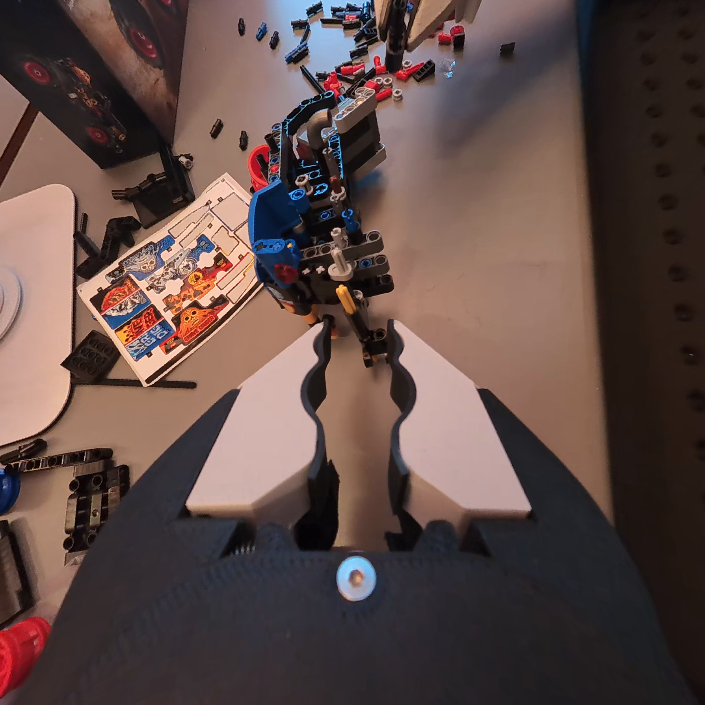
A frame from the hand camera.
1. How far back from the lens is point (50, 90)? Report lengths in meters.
0.234 meters
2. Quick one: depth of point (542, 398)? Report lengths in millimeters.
171 millimeters
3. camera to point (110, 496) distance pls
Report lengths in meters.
0.191 meters
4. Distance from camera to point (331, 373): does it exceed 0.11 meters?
yep
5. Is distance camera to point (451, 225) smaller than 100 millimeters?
nope
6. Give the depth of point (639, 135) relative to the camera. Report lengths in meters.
0.184 meters
